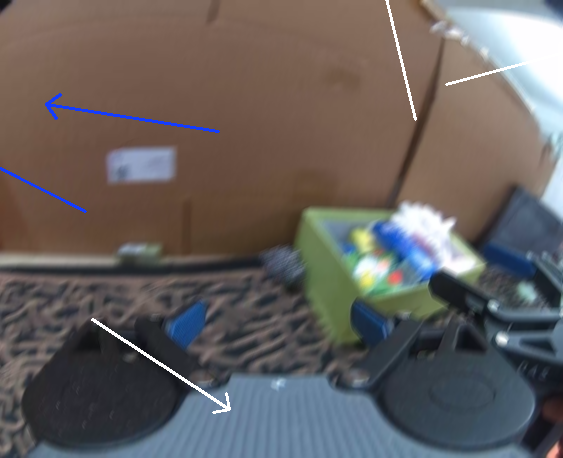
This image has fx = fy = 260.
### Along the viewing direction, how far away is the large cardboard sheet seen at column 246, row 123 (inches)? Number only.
10.8

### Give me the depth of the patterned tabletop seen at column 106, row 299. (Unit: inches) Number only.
9.7

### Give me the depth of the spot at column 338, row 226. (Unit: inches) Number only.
14.5

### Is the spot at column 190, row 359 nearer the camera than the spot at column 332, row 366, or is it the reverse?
spot at column 190, row 359

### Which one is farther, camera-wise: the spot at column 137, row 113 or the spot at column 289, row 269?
spot at column 289, row 269

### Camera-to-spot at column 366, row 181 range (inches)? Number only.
14.9

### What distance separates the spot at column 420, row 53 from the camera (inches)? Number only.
10.6

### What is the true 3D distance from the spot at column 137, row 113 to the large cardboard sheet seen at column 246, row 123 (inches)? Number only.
4.9

